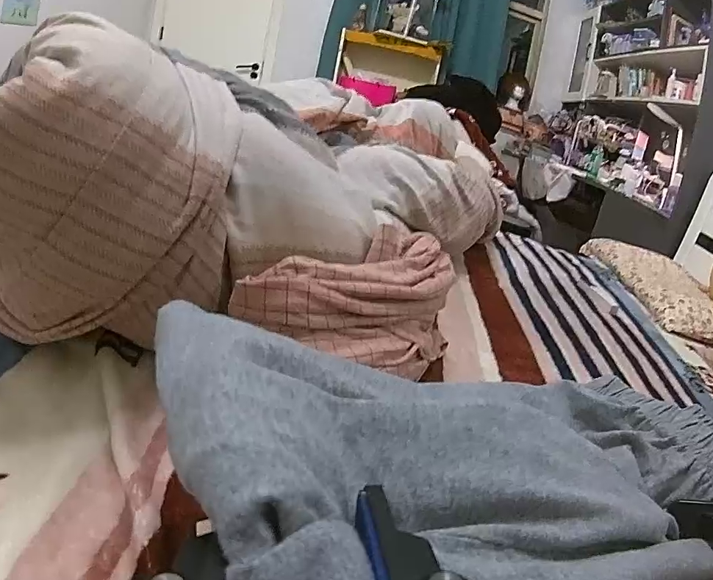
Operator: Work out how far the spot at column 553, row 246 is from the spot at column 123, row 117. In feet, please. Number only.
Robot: 7
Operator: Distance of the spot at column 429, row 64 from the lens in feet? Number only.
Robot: 9
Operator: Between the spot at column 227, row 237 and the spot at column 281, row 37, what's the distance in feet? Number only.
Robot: 10
